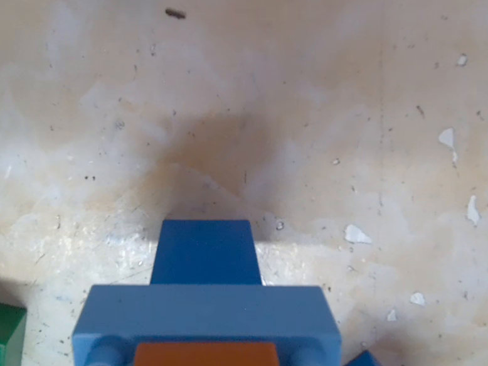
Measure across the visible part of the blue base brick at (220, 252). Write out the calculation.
True size ≈ 3.2 cm
Opposite edges: (156, 251), (255, 253)
Size in pixels = √((255 - 156)² + (253 - 251)²) = 99 px
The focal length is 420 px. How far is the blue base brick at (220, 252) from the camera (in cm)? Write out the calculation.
Depth = focal length × true size / size in pixels = 420 × 3.2 / 99 = 13.6 cm
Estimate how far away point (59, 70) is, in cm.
14.0
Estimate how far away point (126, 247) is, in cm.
15.8
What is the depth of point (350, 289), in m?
0.160
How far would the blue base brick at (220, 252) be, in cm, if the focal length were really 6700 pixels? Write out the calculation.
Depth = focal length × true size / size in pixels = 6700 × 3.2 / 99 = 216.6 cm
